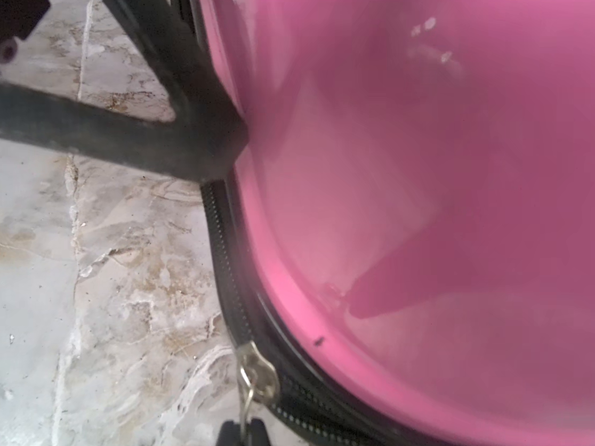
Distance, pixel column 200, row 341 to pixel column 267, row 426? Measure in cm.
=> About 5.8 cm.
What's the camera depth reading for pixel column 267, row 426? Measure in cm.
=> 19.1 cm or so.
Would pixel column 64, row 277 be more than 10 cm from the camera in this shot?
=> Yes
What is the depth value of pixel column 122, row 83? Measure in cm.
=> 31.2 cm from the camera.
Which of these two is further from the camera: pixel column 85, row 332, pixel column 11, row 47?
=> Pixel column 85, row 332, by depth.
